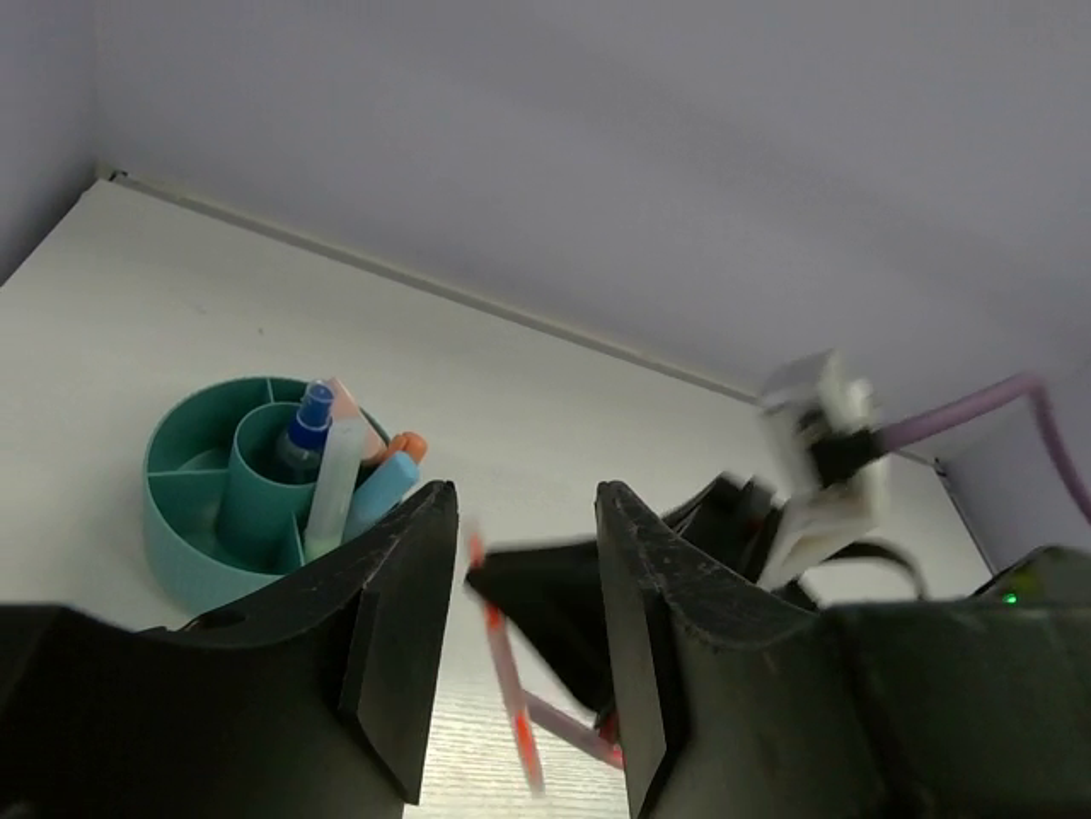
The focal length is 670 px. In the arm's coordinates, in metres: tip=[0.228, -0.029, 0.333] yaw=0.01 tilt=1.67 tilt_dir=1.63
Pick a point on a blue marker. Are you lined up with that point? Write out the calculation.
Blue marker: at (387, 485)
Where the gripper would land if lowered vertically: below the picture
Gap right in the picture ≈ -0.004 m
Gap up in the picture ≈ 0.157 m
Picture right, in the arm's axes = (cos(yaw), sin(yaw)) = (cos(0.01), sin(0.01)) = (1.000, 0.010)
Picture up, in the arm's axes = (-sin(yaw), cos(yaw)) = (-0.010, 1.000)
Move = gap right · picture right + gap up · picture up = -0.004 · (1.000, 0.010) + 0.157 · (-0.010, 1.000) = (-0.006, 0.157) m
Goal = tip + move = (0.228, -0.029) + (-0.006, 0.157) = (0.222, 0.128) m
Distance to move = √((-0.006)² + 0.157²) = 0.157 m
Lined up (within 0.02 m)? 0.157 ≥ 0.02, so no
